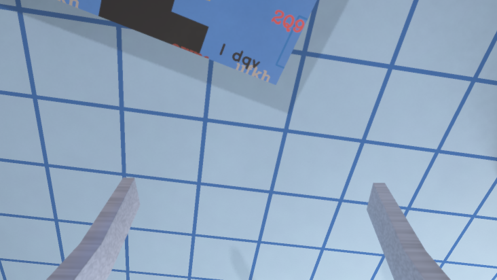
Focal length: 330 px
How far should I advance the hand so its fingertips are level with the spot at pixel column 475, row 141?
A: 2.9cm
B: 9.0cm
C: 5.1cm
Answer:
C
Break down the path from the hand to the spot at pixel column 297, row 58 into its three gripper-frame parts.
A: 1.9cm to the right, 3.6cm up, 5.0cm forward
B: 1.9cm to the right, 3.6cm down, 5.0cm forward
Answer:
A
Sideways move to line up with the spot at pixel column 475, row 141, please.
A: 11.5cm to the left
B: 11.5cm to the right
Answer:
B
